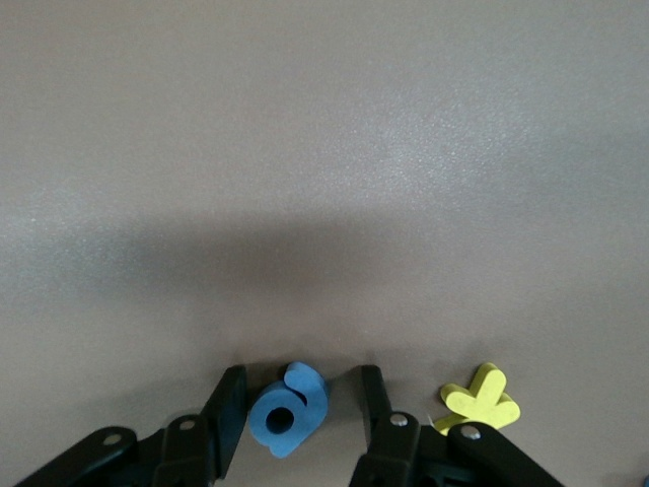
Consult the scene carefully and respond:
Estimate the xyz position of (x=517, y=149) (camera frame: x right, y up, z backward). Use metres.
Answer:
(0.071, 0.035, -0.144)

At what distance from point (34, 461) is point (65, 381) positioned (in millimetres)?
36

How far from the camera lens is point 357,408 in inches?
6.06

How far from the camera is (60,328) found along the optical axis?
0.152 meters

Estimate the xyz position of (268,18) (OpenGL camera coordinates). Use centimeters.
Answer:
(-2.1, 8.2, -14.1)

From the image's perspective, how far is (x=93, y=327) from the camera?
0.152 meters

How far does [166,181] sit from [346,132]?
0.228ft

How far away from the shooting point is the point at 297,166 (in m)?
0.146

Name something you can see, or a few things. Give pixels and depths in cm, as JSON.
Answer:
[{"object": "blue letter", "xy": [286, 410], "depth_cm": 15.1}, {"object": "yellow letter", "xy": [478, 400], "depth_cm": 14.6}]

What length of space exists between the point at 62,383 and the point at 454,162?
175mm

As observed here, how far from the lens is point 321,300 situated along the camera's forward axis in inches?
5.92

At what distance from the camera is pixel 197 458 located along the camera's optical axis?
0.094 m

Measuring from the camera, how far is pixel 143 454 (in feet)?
0.357

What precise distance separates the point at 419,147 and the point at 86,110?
124 mm

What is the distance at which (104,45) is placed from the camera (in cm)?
14.2
